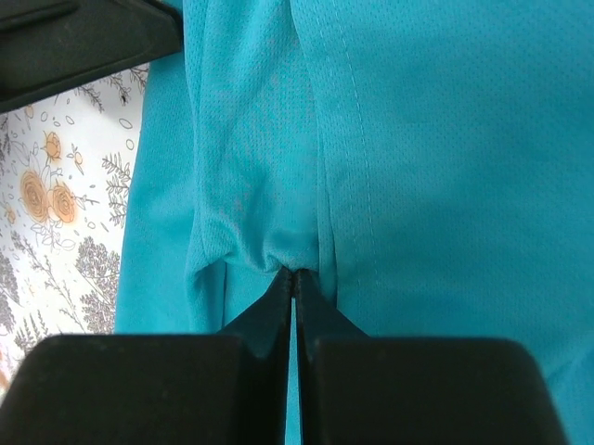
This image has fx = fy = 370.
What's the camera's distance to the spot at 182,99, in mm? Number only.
164

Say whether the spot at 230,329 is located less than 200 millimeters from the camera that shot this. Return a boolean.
true

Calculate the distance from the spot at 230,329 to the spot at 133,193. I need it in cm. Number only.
13.4

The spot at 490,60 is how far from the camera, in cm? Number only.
10.4

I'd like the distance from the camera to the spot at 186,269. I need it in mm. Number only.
173

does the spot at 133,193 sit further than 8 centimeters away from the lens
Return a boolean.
true

